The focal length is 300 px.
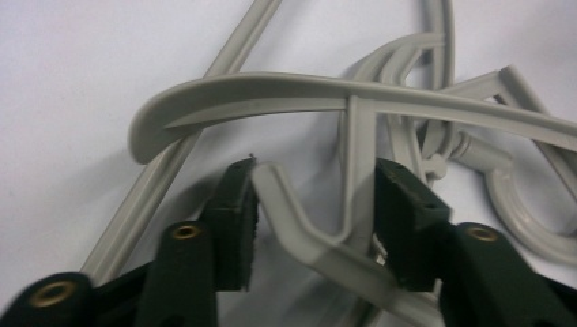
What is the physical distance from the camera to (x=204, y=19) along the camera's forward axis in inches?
6.24

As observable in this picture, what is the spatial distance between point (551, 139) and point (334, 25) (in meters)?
0.117

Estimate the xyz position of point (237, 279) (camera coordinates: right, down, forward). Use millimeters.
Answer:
(-12, 27, 70)

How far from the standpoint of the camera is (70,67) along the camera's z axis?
0.453ft

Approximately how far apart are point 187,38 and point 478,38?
16.9cm

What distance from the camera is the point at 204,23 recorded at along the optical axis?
0.157 metres

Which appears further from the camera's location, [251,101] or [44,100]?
[44,100]

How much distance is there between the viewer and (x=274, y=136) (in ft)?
0.442

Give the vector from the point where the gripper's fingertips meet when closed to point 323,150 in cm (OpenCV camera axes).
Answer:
(0.6, -1.3, 2.1)

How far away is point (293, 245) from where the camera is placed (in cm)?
7.4

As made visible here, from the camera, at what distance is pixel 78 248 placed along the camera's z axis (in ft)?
0.354

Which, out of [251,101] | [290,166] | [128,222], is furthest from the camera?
[290,166]

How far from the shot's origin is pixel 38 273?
0.103 metres

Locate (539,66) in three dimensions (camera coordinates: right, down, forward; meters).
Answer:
(0.149, -0.058, 0.174)

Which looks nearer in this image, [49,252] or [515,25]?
[49,252]

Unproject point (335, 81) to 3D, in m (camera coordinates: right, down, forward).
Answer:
(0.013, -0.024, 0.085)

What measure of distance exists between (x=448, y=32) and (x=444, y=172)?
3.76 inches

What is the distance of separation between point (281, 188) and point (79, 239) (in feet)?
0.278

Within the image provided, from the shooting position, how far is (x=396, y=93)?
90mm

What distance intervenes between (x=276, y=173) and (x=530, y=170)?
0.137 meters

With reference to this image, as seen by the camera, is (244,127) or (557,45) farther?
(557,45)

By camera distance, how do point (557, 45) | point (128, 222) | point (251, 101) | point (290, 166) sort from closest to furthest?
point (251, 101) < point (128, 222) < point (290, 166) < point (557, 45)

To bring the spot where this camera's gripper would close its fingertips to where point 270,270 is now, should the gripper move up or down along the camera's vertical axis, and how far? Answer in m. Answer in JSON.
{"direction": "down", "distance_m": 0.033}

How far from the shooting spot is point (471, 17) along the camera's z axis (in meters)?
0.184

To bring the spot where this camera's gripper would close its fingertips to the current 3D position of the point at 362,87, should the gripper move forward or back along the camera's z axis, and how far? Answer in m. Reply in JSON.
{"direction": "back", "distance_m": 0.026}

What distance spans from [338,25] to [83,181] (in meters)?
0.149

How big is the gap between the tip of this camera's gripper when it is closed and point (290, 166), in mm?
19
